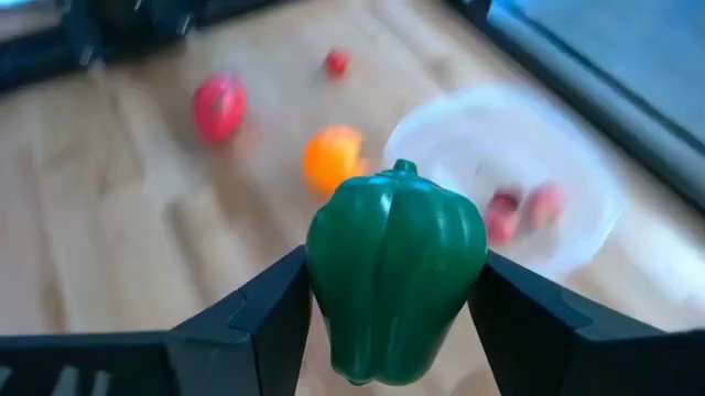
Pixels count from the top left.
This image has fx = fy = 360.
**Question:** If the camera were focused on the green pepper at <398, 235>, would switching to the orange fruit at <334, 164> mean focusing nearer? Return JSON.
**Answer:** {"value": "no"}

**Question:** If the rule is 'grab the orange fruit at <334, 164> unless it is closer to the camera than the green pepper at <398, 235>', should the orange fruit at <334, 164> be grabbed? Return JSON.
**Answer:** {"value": "yes"}

